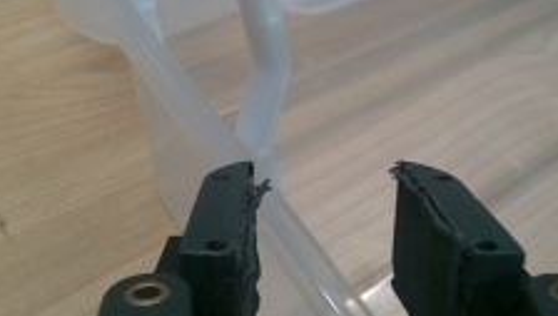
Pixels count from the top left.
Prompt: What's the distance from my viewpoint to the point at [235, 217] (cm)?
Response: around 8.4 cm

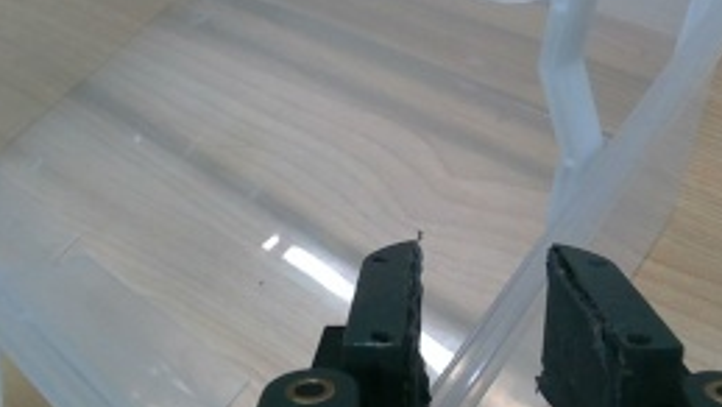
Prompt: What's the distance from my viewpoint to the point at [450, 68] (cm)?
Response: around 28.4 cm

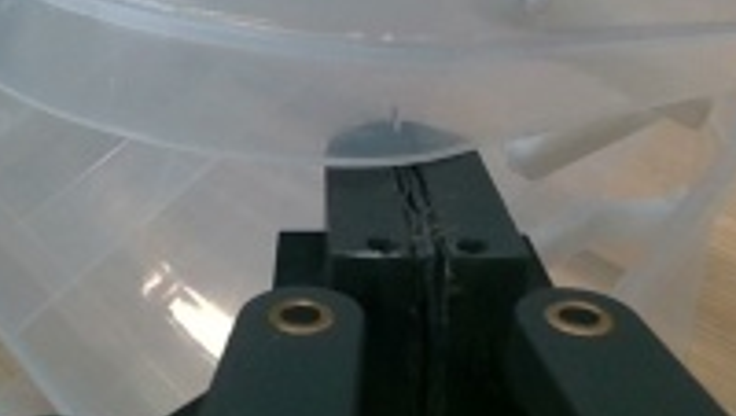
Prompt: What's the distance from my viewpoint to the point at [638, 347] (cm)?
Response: around 7.1 cm

